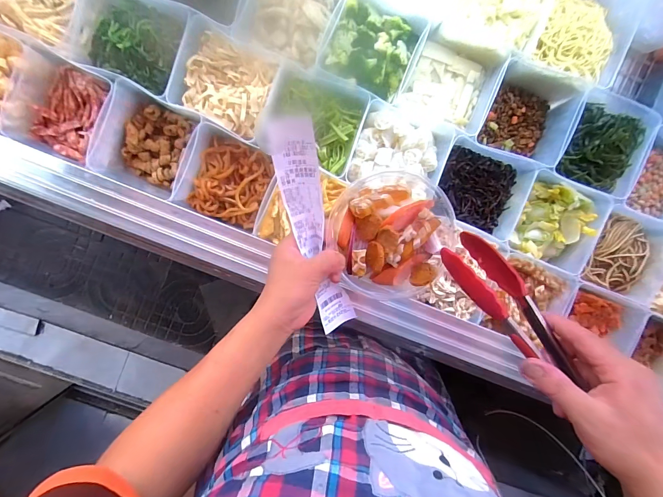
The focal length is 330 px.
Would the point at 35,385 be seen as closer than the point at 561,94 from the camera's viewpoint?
No

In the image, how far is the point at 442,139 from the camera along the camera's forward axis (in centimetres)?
70.4

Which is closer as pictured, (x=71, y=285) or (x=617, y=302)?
(x=617, y=302)

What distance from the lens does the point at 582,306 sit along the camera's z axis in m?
0.769

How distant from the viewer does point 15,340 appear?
1.150 m

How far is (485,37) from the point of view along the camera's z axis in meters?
0.652

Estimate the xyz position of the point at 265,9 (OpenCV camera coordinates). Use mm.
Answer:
(-126, -458, 633)

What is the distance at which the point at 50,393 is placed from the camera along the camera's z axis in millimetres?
1158

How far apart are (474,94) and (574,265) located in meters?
0.435

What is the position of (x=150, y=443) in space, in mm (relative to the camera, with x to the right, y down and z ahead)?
(-180, 194, 329)

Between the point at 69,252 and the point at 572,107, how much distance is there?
1.684 m

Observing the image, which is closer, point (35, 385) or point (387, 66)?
point (387, 66)

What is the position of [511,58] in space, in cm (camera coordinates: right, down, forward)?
(35.5, -37.5, 65.2)

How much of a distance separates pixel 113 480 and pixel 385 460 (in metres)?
0.233

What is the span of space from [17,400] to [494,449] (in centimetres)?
195.2

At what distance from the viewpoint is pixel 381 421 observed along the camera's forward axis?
323mm

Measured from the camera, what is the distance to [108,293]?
1.359 m

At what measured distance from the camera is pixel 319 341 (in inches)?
20.16

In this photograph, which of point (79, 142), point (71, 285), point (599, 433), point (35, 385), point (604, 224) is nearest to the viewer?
point (599, 433)

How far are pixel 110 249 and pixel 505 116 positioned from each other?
55.74 inches

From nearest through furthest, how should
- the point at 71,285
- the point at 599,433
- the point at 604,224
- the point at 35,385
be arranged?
the point at 599,433 < the point at 604,224 < the point at 35,385 < the point at 71,285

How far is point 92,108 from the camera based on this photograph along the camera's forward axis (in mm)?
620

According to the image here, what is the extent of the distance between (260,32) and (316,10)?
118mm
